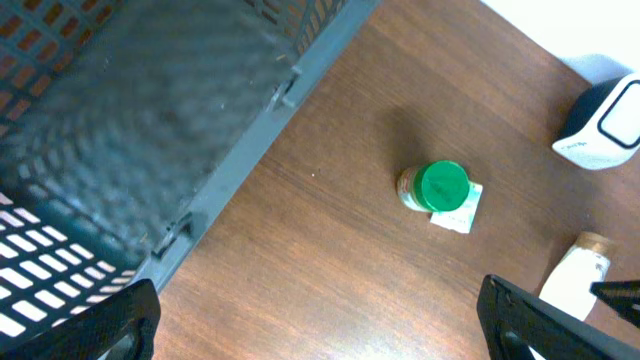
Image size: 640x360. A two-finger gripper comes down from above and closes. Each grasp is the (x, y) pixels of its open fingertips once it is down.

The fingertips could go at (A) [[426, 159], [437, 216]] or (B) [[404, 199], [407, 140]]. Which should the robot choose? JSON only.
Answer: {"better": "A", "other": "slips"}

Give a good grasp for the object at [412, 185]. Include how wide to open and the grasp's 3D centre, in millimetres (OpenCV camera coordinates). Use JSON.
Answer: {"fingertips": [[430, 155], [435, 218]], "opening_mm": 85, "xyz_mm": [150, 9, 436]}

